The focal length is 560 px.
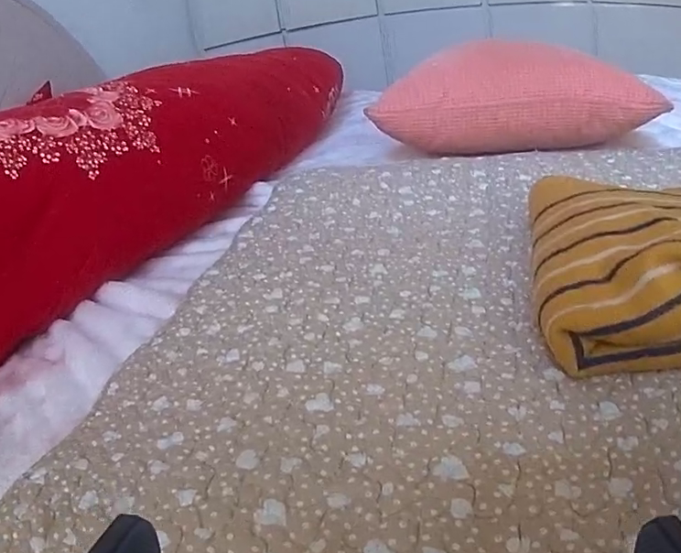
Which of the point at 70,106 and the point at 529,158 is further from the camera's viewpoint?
the point at 529,158

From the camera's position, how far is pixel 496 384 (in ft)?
1.147

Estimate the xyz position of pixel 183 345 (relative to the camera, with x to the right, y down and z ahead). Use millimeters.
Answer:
(-136, 57, 470)

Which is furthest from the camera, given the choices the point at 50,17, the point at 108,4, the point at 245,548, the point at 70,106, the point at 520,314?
the point at 108,4

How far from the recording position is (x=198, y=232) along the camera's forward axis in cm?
75.7

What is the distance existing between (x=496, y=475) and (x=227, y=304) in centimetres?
32.0

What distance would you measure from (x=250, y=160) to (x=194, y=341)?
0.419m

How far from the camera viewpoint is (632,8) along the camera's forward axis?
210.6cm

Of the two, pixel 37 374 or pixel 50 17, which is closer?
pixel 37 374

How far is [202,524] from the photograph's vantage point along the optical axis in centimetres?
27.8

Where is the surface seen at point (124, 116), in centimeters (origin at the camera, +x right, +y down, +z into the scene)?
(-26.7, -20.2, 64.1)

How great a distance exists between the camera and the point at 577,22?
2197 mm

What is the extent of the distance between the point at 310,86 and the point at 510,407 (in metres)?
0.968

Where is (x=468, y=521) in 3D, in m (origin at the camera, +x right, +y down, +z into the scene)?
(0.062, 0.121, 0.255)

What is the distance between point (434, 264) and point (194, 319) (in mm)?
230

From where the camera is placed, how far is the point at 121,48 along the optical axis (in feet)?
6.900

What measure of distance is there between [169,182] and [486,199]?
0.384m

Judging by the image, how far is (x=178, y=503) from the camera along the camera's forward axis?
0.294 metres

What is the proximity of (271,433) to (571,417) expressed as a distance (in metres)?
0.187

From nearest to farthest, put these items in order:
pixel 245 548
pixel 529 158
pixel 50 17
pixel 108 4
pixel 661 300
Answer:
pixel 245 548 → pixel 661 300 → pixel 529 158 → pixel 50 17 → pixel 108 4

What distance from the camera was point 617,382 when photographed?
326mm

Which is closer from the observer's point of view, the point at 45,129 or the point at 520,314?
the point at 520,314

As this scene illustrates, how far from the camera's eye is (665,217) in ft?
1.169
